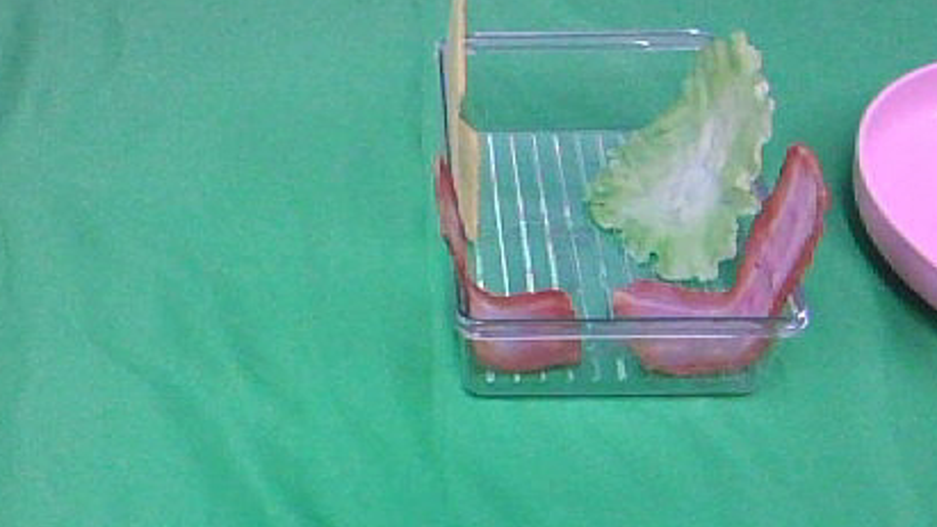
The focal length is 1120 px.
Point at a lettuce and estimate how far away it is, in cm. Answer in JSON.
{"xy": [675, 188], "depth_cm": 52.2}
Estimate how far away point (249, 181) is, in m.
0.546
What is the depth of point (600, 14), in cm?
63.9
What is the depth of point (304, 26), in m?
0.630
